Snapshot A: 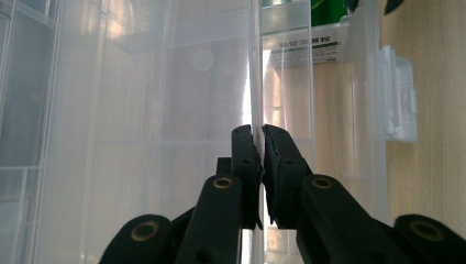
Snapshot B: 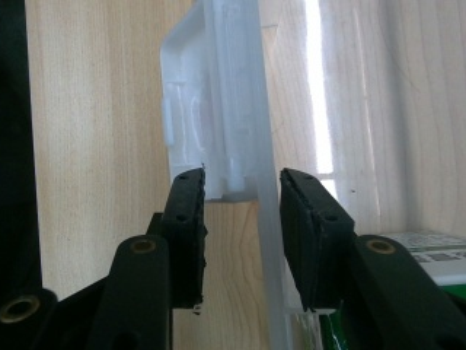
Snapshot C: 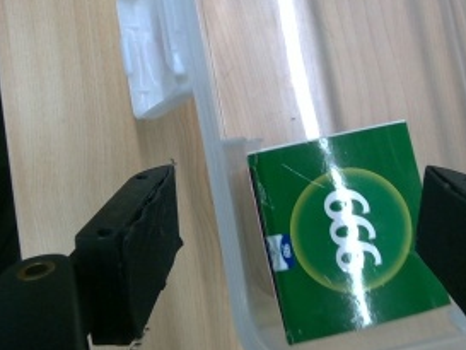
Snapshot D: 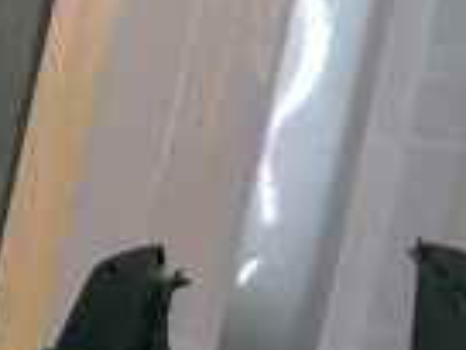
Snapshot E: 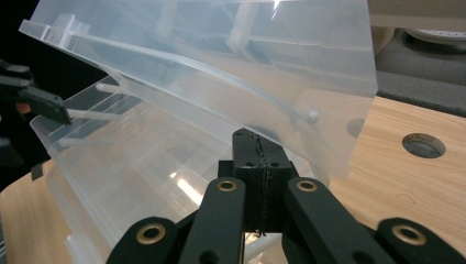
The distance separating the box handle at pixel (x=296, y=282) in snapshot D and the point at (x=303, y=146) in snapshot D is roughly 2.2 cm.
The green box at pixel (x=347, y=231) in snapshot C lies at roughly 16.0 cm from the camera.
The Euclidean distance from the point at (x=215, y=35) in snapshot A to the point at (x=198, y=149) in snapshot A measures 9.6 cm.
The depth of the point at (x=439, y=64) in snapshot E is 136.3 cm.
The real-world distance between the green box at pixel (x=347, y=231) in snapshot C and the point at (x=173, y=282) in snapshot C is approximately 12.4 cm.
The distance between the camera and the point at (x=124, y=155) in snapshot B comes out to 18.2 cm.
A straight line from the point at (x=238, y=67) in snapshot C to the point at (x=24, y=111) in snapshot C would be 13.9 cm long.
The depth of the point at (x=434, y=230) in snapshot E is 25.7 cm.
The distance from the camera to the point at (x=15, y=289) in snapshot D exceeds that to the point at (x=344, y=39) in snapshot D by 37.4 cm.
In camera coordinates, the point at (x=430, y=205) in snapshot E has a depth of 27.7 cm.
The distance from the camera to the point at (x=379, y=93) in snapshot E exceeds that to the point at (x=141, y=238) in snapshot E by 127.5 cm.
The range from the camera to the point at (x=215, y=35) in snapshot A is 20.1 cm.
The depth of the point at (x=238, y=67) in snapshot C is 24.6 cm.
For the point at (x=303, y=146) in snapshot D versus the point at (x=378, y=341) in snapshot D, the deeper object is the point at (x=378, y=341) in snapshot D.
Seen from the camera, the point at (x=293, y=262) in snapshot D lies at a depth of 11.6 cm.
